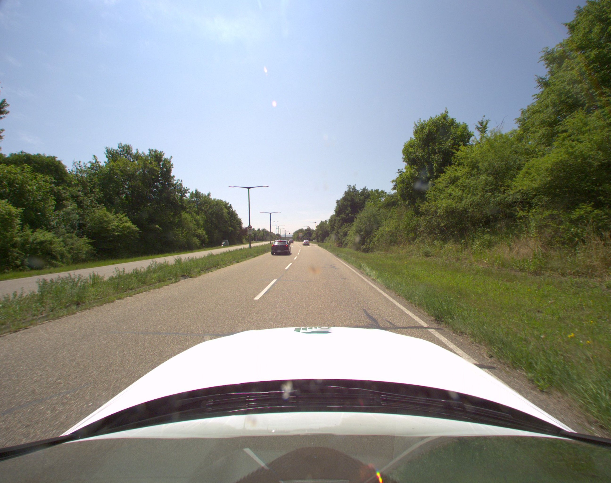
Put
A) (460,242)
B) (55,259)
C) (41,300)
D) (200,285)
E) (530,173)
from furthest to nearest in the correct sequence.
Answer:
1. (55,259)
2. (460,242)
3. (530,173)
4. (200,285)
5. (41,300)

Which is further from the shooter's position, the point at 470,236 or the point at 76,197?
the point at 76,197

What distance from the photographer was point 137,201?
96.0 ft

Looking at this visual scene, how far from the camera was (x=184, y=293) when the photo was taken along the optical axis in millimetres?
6854

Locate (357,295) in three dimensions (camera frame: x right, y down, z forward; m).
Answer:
(1.32, 1.52, 6.41)

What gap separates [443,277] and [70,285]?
474 inches

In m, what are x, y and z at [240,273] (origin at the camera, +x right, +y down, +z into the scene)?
(-3.31, 1.55, 10.86)

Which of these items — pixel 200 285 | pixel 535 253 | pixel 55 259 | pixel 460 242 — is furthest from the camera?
pixel 55 259

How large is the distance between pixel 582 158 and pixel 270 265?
14.6 m

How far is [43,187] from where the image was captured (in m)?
18.3

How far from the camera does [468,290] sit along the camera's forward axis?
264 inches

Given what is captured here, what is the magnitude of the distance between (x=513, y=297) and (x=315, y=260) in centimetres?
1314

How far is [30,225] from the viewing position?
16.9 m

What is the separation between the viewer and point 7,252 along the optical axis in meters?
13.9

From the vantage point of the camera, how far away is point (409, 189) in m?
20.6

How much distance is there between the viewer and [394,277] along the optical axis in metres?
8.66

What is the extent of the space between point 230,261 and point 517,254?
1497 cm

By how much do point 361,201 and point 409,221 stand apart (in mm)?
32548

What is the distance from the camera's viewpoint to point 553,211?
8923 millimetres

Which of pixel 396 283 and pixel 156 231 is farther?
pixel 156 231

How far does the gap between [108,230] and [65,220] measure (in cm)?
282

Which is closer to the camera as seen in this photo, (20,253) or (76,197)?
(20,253)

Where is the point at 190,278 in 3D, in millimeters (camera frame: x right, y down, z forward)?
(-4822, 1537, 9241)
